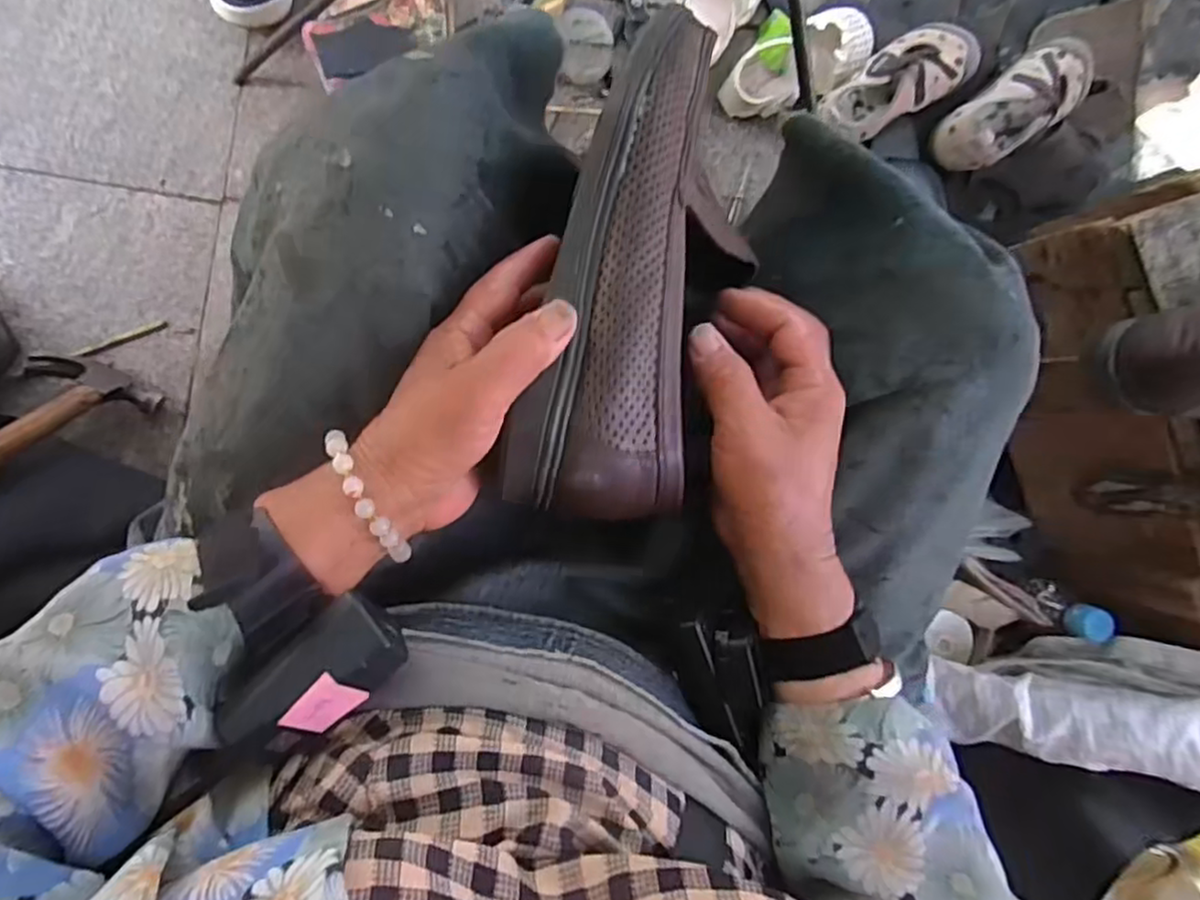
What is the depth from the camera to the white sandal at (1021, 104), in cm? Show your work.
Edges: (942, 169), (1090, 47)
Real size across the line of sight ≈ 20.8 cm
Size in pixels = √((1090 − 942)² + (169 − 47)²) = 192 px
Focal length ≈ 680 px
Distance from the camera = focal length × real size / size in pixels = 680 × 20.8 / 192 = 73.7 cm
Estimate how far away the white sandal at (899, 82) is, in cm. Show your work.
Edges: (831, 125), (971, 32)
Real size across the line of sight ≈ 18.1 cm
Size in pixels = √((971 − 831)² + (125 − 32)²) = 168 px
Distance from the camera = focal length × real size / size in pixels = 680 × 18.1 / 168 = 73.3 cm
